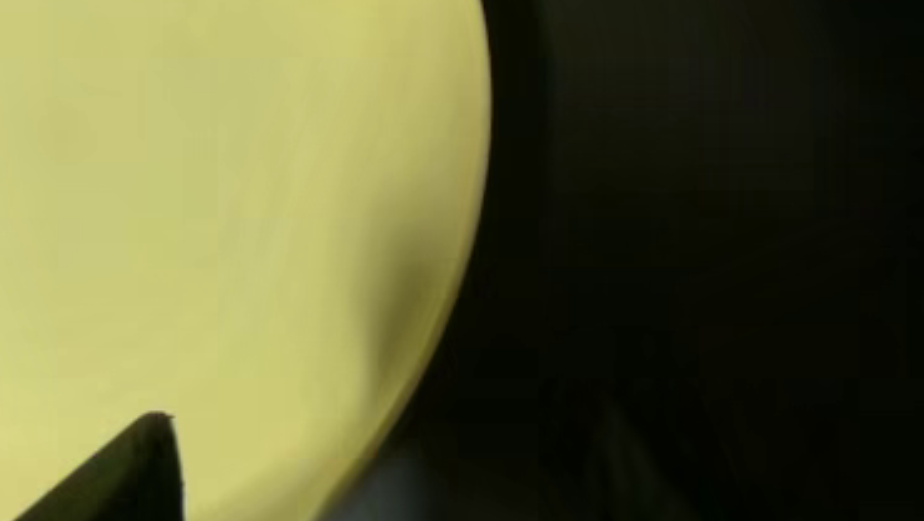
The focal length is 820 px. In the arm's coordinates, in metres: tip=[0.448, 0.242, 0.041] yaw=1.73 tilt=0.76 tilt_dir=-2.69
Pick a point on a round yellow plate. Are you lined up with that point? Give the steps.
Round yellow plate: at (46, 186)
Where the gripper would land if lowered vertically: (439, 468)
Gap right in the picture: about -0.080 m
Gap up in the picture: about 0.053 m
Picture right, in the arm's axes = (cos(yaw), sin(yaw)) = (cos(1.73), sin(1.73)) = (-0.159, 0.987)
Picture up, in the arm's axes = (-sin(yaw), cos(yaw)) = (-0.987, -0.159)
Move = gap right * picture right + gap up * picture up = -0.080 * (-0.159, 0.987) + 0.053 * (-0.987, -0.159) = (-0.040, -0.087) m
Goal = tip + move = (0.448, 0.242) + (-0.040, -0.087) = (0.408, 0.155) m
Distance to move = sqrt((-0.040)^2 + (-0.087)^2) = 0.096 m
Lined up (within 0.02 m)? 0.096 >= 0.02, so no
